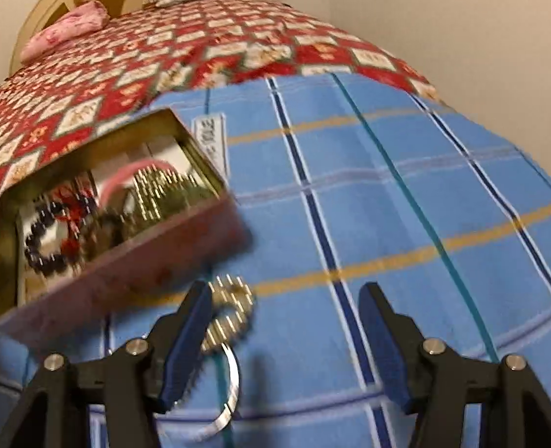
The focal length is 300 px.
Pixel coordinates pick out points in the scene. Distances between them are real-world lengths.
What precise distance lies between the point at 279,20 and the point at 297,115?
584 millimetres

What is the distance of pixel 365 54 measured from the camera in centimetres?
46.0

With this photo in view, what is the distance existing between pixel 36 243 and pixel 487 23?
1440 mm

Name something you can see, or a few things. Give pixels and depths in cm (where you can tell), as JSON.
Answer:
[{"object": "open metal tin", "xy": [46, 182], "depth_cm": 22.5}, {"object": "gold bead chain", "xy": [154, 191]}, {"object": "dark bead bracelet", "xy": [41, 240]}, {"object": "red patterned quilt", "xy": [193, 45]}, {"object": "blue checked cloth", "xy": [388, 191], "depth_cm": 21.6}, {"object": "silver ring", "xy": [224, 397]}]

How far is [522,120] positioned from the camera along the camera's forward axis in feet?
2.649

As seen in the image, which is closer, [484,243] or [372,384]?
[372,384]

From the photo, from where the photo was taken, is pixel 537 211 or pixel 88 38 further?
pixel 88 38

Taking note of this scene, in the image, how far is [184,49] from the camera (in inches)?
22.03

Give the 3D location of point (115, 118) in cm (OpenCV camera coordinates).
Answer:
(-23.4, -15.1, 37.1)

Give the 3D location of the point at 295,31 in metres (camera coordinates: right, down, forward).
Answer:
(0.043, -0.423, 0.562)

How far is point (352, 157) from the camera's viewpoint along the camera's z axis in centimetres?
24.4

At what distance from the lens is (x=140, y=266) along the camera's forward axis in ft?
0.544

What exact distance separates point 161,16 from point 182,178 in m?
1.332

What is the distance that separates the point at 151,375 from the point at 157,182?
172mm

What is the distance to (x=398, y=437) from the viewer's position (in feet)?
0.375

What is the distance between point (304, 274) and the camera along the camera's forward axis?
185 mm

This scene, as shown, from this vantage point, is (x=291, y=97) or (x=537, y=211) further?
(x=291, y=97)

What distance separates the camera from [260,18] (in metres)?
0.708
